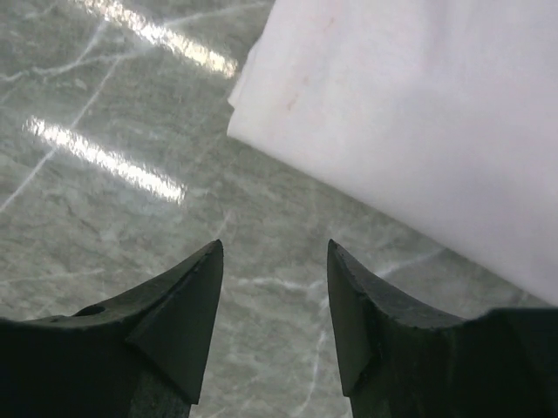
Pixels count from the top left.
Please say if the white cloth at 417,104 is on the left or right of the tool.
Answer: Right.
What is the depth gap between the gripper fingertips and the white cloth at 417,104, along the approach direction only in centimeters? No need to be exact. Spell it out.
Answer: Eight centimetres.
